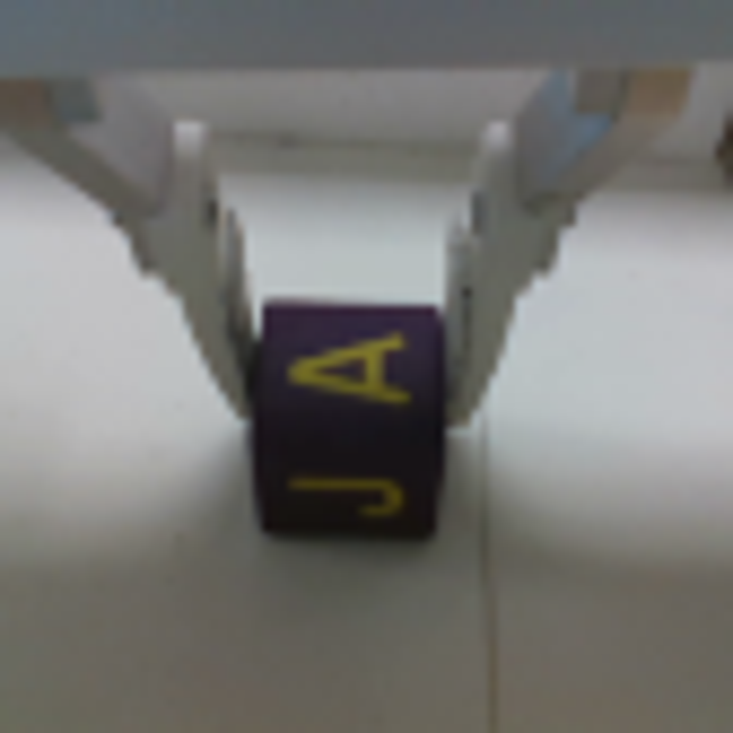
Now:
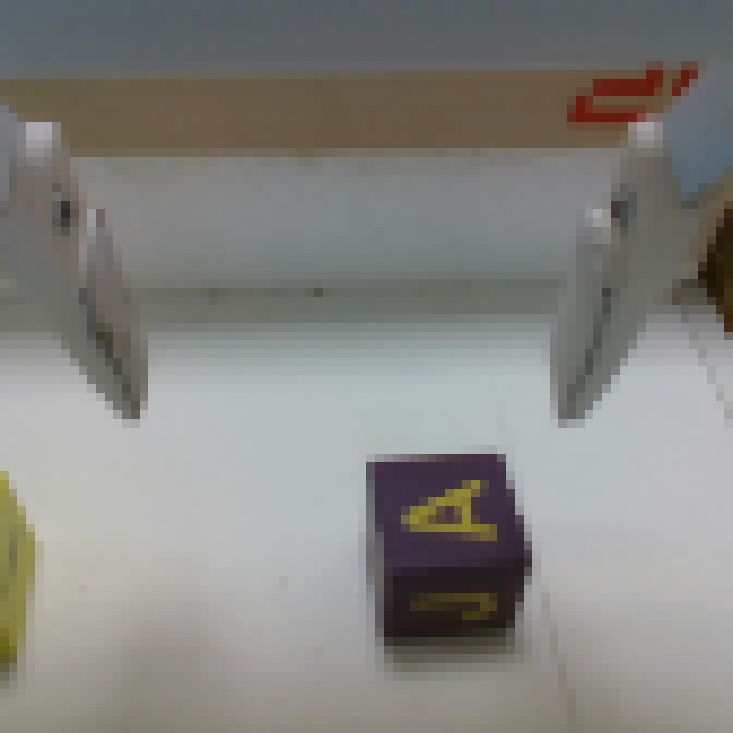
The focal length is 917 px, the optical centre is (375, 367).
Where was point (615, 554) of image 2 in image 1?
[587, 463]
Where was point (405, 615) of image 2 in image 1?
[287, 499]
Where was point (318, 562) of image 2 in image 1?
[206, 434]
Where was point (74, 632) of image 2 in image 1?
out of view
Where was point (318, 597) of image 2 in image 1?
[196, 474]
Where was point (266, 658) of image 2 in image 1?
[112, 538]
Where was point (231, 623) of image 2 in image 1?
[80, 493]
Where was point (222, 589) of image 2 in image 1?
[80, 452]
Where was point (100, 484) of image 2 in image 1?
out of view
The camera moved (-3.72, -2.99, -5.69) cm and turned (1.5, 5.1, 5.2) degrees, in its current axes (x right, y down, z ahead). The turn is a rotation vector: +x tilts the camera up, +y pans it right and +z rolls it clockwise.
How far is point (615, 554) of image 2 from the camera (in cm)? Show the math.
Match in image 1: (587, 463)
Lens distortion: small
Corrected for the turn = (587, 463) rotated by (-1.5, -5.1, -5.2) degrees = (512, 470)
Parallax in x = 512 − 615 = -103 px
Pixels from centre = 512 − 375 = 137 px
Depth = (focal length × move right − pixels from centre × move ahead) ÷ parallax = (917 × (-3.72) − 137 × (-5.69)) ÷ (-103) = (-3411.24 − (-779.53)) ÷ (-103) = -2631.71 ÷ (-103) = 25.6 cm
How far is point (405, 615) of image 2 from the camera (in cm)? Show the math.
Match in image 1: (287, 499)
Lens distortion: small
Corrected for the turn = (287, 499) rotated by (-1.5, -5.1, -5.2) degrees = (217, 537)
Parallax in x = 217 − 405 = -188 px
Pixels from centre = 217 − 375 = -158 px
Depth = (focal length × move right − pixels from centre × move ahead) ÷ parallax = (917 × (-3.72) − (-158) × (-5.69)) ÷ (-188) = (-3411.24 − 899.02) ÷ (-188) = -4310.26 ÷ (-188) = 22.9 cm
